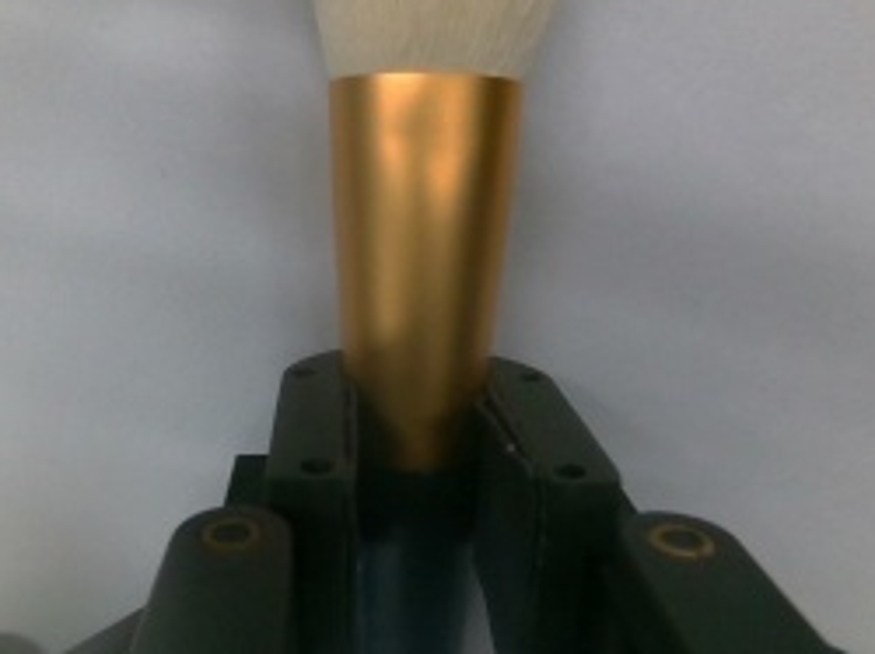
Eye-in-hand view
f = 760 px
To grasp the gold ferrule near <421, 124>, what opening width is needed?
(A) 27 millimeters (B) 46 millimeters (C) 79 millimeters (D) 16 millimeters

(D)

